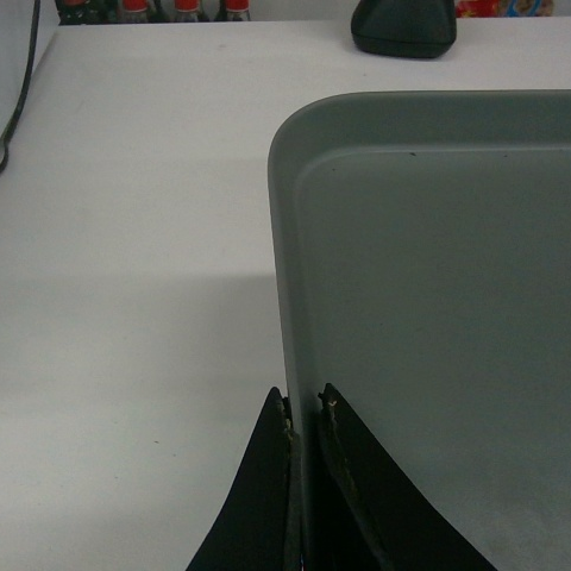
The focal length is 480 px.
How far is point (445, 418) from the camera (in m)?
0.10
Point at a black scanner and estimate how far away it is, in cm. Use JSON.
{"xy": [403, 25], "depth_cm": 42.3}
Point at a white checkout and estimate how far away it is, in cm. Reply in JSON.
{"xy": [102, 237], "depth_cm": 27.6}
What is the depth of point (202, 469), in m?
0.18
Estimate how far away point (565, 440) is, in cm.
10.2
